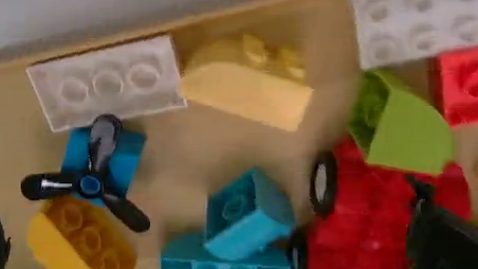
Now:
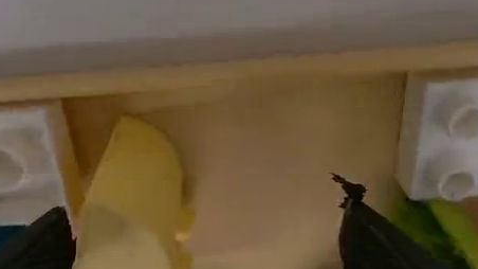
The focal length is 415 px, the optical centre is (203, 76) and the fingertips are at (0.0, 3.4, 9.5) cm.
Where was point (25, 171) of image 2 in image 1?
[159, 78]
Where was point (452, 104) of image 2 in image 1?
[369, 5]
